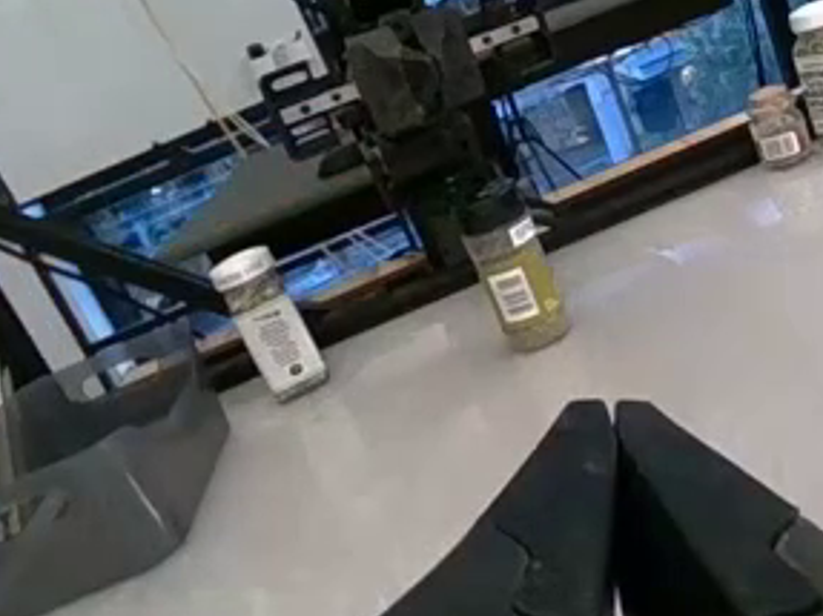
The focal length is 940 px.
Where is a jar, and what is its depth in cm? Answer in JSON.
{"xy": [273, 333], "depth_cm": 67.0}
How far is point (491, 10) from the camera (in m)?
0.593
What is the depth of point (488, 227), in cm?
57.9
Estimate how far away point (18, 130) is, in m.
3.447
